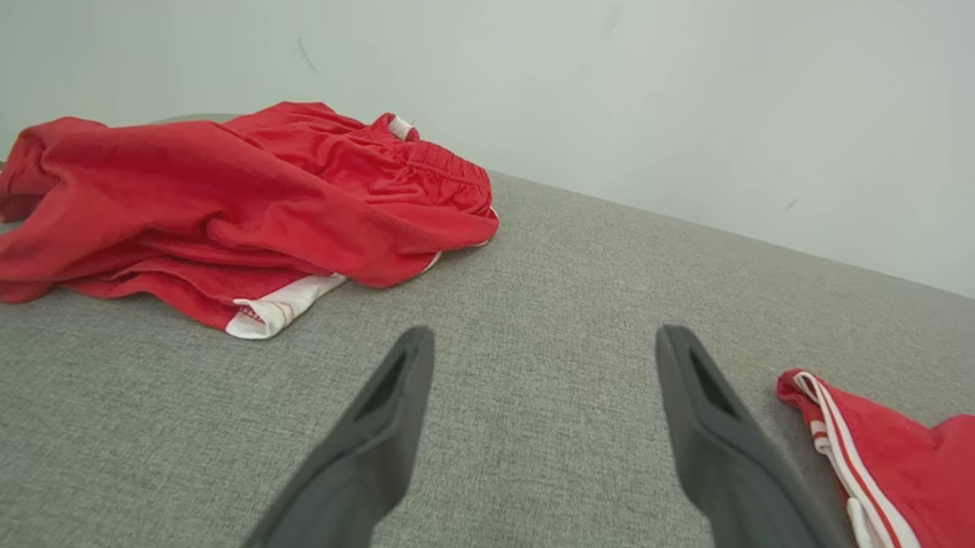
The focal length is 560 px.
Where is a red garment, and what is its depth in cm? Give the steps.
Position in the image: (218, 216)
Edge pixels: (225, 122), (240, 335)
Apparent span = √((240 - 225)² + (335 - 122)²) = 214 px
Physical span ≈ 9.3 cm
Distance = focal length × physical span / apparent span = 560 × 9.3 / 214 = 24.3 cm
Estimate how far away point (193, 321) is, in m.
0.229
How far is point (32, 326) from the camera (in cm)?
21.2
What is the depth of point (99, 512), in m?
0.165
